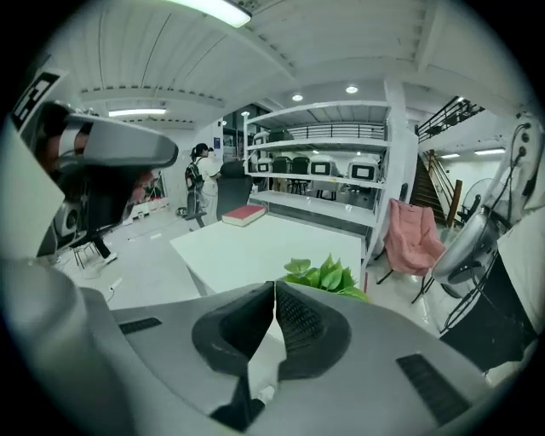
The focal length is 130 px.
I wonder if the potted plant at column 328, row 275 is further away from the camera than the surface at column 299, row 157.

no

